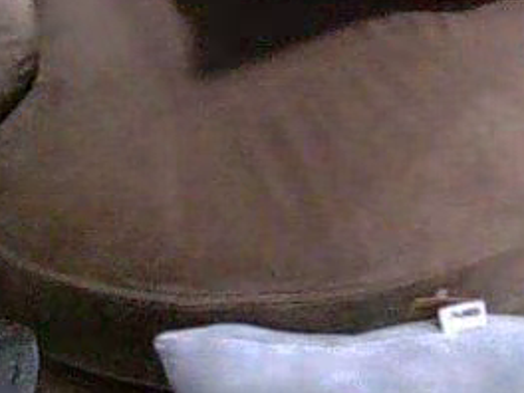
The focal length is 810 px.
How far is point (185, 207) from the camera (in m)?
0.501
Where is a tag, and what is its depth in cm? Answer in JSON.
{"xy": [459, 318], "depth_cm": 48.7}
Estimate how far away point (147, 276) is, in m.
0.503
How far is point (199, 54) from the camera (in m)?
0.548
